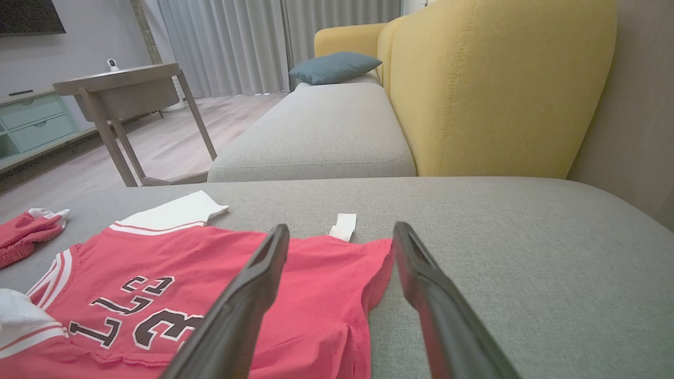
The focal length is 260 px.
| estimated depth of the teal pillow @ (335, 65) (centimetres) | 160 |
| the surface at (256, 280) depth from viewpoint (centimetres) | 8 |
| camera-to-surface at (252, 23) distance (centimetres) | 321 |
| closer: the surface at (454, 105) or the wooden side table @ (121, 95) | surface at (454, 105) |
